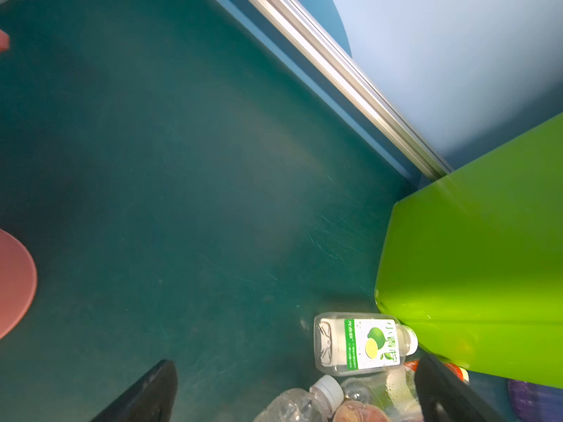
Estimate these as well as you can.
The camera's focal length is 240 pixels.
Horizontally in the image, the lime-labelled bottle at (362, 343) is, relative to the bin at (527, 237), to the left.
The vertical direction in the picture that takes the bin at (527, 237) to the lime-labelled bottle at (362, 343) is down.
